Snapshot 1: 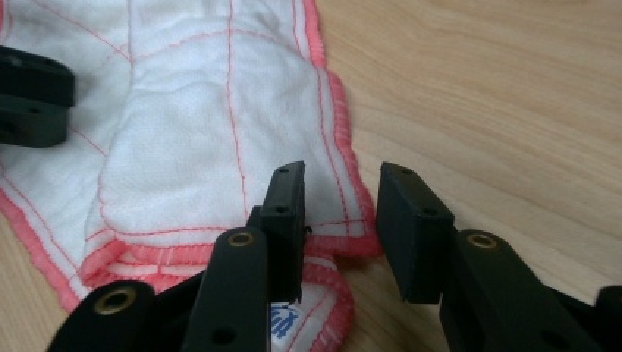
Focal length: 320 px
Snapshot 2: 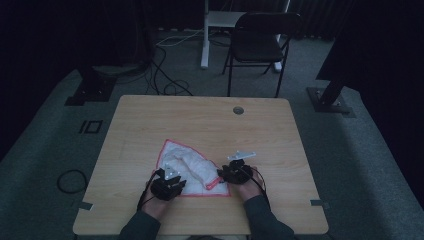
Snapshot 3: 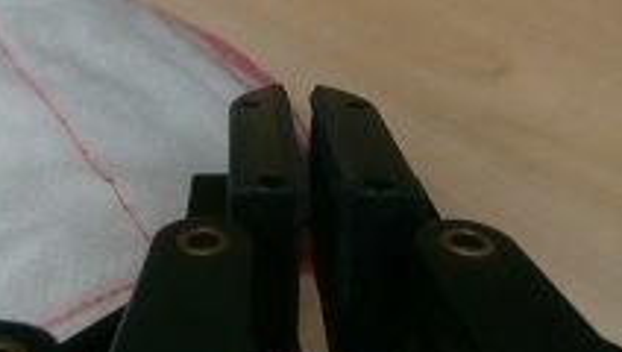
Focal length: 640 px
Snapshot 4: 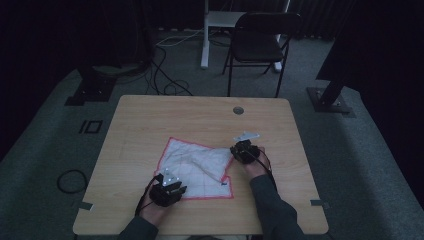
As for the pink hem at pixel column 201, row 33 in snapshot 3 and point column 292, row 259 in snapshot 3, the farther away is the pink hem at pixel column 201, row 33 in snapshot 3.
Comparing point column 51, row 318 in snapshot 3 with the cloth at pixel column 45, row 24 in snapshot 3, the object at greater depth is the cloth at pixel column 45, row 24 in snapshot 3.
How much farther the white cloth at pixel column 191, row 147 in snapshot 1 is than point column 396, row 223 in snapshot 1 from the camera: 1.5 inches.
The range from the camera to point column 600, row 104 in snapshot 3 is 6.5 inches.
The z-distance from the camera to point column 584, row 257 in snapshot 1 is 3.8 inches.
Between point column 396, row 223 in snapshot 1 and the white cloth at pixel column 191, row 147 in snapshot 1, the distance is 3.1 inches.
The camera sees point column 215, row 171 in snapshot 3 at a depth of 5.0 inches.
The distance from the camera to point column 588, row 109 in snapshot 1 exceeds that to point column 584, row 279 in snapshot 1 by 0.9 inches.
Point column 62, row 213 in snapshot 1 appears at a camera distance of 5.0 inches.
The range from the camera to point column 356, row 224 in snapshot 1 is 3.8 inches.
